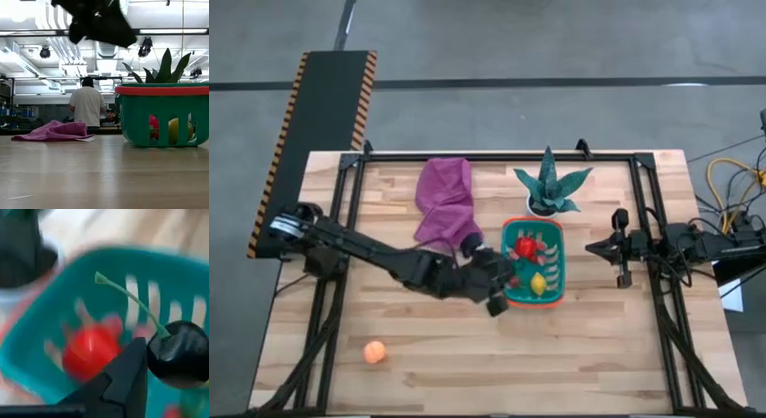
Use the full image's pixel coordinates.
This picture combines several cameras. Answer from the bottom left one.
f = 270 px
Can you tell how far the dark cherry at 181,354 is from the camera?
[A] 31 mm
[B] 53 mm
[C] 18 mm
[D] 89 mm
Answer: D
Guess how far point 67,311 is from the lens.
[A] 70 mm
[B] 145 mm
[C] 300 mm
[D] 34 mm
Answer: C
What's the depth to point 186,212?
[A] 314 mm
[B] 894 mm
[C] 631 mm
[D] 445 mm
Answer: D
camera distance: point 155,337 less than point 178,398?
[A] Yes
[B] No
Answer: A
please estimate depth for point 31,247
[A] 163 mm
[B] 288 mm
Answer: B
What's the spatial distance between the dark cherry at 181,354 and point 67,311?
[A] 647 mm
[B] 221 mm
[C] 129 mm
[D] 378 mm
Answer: B
